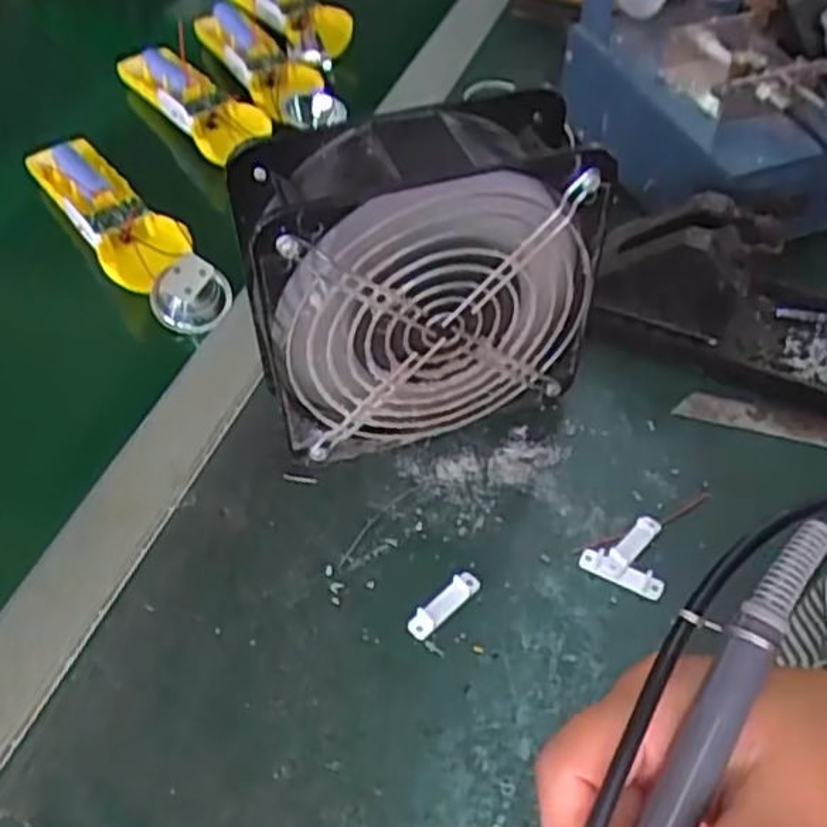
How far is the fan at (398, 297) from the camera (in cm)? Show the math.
Opposite edges: (237, 242), (617, 171)
Real span ≈ 17.5 cm
Apparent span = sqrt((617 - 237)^2 + (242 - 171)^2) = 387 px
Focal length ≈ 850 px
Distance from the camera = focal length * real span / apparent span = 850 * 17.5 / 387 = 38.4 cm
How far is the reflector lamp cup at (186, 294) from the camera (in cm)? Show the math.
Opposite edges: (217, 269), (163, 326)
Real span ≈ 4.4 cm
Apparent span = sqrt((217 - 163)^2 + (326 - 269)^2) = 79 px
Distance from the camera = focal length * real span / apparent span = 850 * 4.4 / 79 = 47.3 cm
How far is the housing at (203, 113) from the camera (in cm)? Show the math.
Opposite edges: (142, 50), (245, 144)
Real span ≈ 10.1 cm
Apparent span = sqrt((245 - 142)^2 + (144 - 50)^2) = 139 px
Distance from the camera = focal length * real span / apparent span = 850 * 10.1 / 139 = 61.8 cm
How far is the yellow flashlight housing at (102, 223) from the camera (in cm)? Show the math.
Opposite edges: (35, 151), (159, 276)
Real span ≈ 11.0 cm
Apparent span = sqrt((159 - 35)^2 + (276 - 151)^2) = 176 px
Distance from the camera = focal length * real span / apparent span = 850 * 11.0 / 176 = 53.1 cm
